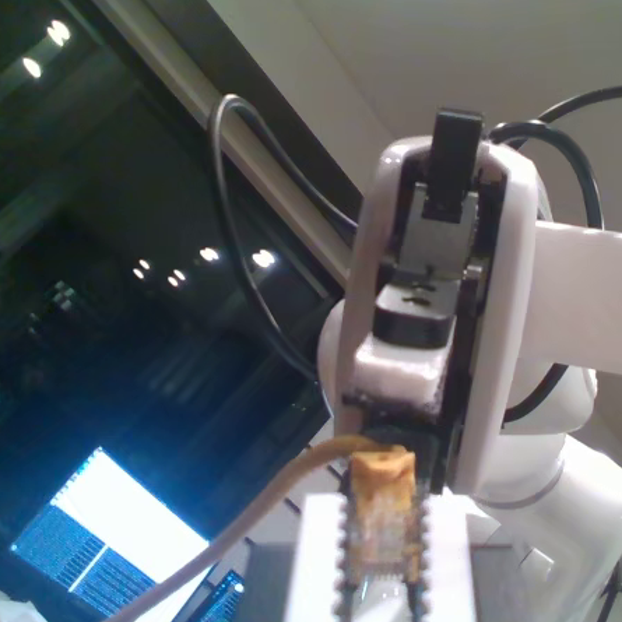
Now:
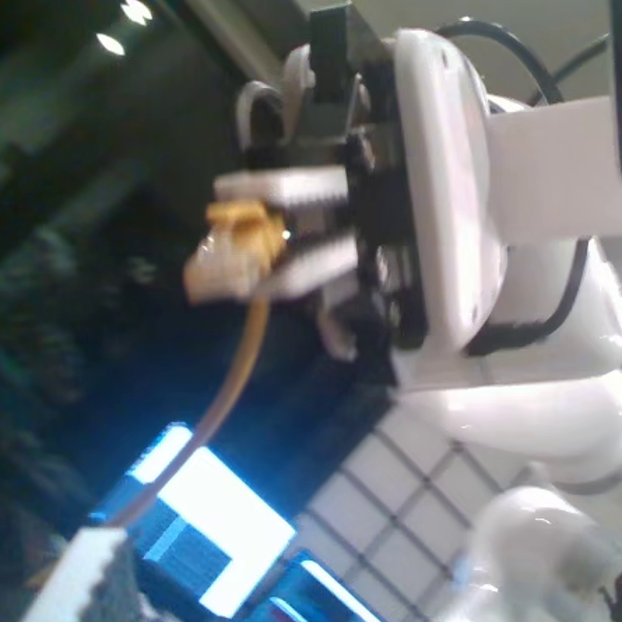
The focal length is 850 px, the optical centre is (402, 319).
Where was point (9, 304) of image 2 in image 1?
out of view
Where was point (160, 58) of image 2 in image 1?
[79, 79]
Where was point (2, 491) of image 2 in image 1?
out of view
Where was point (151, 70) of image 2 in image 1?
[71, 91]
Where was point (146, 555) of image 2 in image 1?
[66, 590]
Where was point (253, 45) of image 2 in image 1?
[177, 66]
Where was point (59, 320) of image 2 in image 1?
out of view
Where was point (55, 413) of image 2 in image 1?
out of view
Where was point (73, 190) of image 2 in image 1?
out of view
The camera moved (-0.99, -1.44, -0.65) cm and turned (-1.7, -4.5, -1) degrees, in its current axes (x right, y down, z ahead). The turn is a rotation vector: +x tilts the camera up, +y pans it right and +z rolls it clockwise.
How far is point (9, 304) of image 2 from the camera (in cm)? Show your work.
In image 1: out of view, so can't triangulate
Depth ≈ 260.2 cm
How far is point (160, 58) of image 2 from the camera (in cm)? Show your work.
In image 1: (79, 79)
Lens distortion: small
Without the rotation = (79, 79) rotated by (1.7, 4.5, 1) degrees = (155, 53)
Parallax in x = 155 − 160 = -5 px, too small to triangulate
Depth ≈ 279.7 cm
